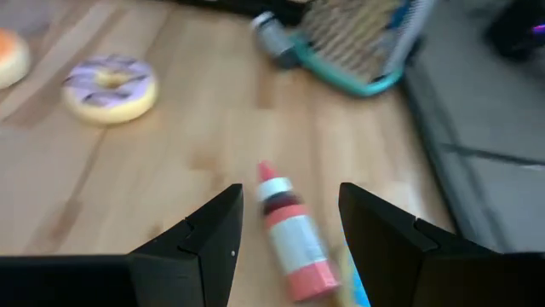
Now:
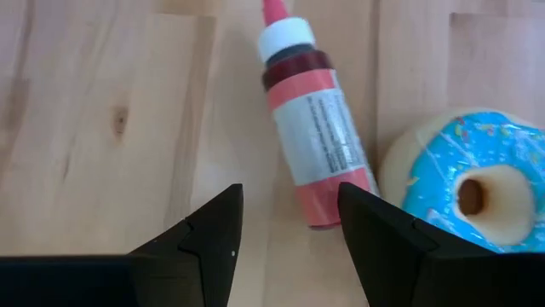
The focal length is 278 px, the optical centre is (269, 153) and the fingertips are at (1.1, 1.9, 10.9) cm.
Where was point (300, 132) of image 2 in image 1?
[287, 239]
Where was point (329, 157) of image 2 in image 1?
[306, 252]
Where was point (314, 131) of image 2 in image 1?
[296, 237]
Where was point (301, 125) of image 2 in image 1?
[287, 235]
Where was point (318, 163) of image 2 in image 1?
[301, 256]
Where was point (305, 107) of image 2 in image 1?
[289, 224]
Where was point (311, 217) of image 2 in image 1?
[296, 295]
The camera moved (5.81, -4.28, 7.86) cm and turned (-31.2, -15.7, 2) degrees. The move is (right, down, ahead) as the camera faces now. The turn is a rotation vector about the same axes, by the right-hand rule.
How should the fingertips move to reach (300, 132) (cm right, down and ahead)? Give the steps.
Match in image 1: (287, 239)
Lens distortion: small
With the camera's turn undone = (287, 239) rotated by (31.2, 15.7, -2) degrees = (368, 81)
Shift in x = 368 - 300 = 68 px
Pixels from centre = 368 - 269 = 99 px
Depth = (focal length * move right - pixels from centre * move ahead) / shift = (278 * 5.81 - 99 * 7.86) / 68 = (1615.18 - 778.14) / 68 = 837.04 / 68 = 12.3 cm
Right of the camera = (x - centre x) * depth / focal length = (300 - 269) * 12.3 / 278 = 1.4 cm
Down from the camera = (y - centre y) * depth / focal length = (132 - 153) * 12.3 / 278 = -0.9 cm
Offset = (right, down, depth) - fingertips = (1.4, -0.9, 12.3) - (1.1, 1.9, 10.9) = (0.3, -2.8, 1.4) cm
Between the fingers? no
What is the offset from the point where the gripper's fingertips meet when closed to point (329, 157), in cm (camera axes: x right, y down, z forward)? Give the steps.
Match in image 1: (306, 252)
Lens distortion: small
With the camera's turn undone = (306, 252) rotated by (31.2, 15.7, -2) degrees = (388, 94)
Shift in y = 94 - 157 = -63 px
Pixels from centre = 94 - 153 = -59 px
Depth = (focal length * move down - pixels from centre * move ahead) / shift = (278 * (-4.28) - (-59) * 7.86) / (-63) = (-1189.84 - (-463.74)) / (-63) = -726.1 / (-63) = 11.5 cm
Right of the camera = (x - centre x) * depth / focal length = (329 - 269) * 11.5 / 278 = 2.5 cm
Down from the camera = (y - centre y) * depth / focal length = (157 - 153) * 11.5 / 278 = 0.2 cm
Offset = (right, down, depth) - fingertips = (2.5, 0.2, 11.5) - (1.1, 1.9, 10.9) = (1.4, -1.7, 0.6) cm
Between the fingers? maybe
